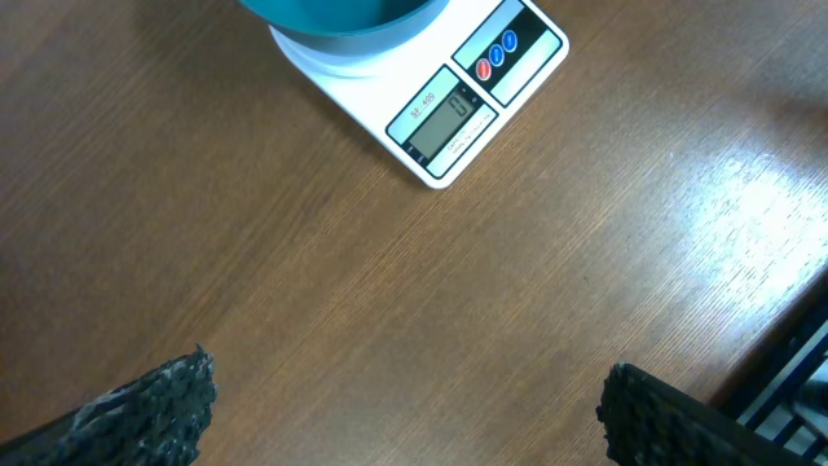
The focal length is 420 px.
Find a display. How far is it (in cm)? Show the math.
Pixel: (456, 110)
Endpoints: (418, 150), (465, 99)
Apparent span = √((465 − 418)² + (150 − 99)²) = 69 px
Actual span ≈ 5.2 cm
Distance from the camera = focal length × actual span / apparent span = 420 × 5.2 / 69 = 31.7 cm
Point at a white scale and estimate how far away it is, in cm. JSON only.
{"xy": [435, 92], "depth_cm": 30.9}
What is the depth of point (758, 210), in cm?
31.5
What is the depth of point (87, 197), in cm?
33.7
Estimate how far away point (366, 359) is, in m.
0.320
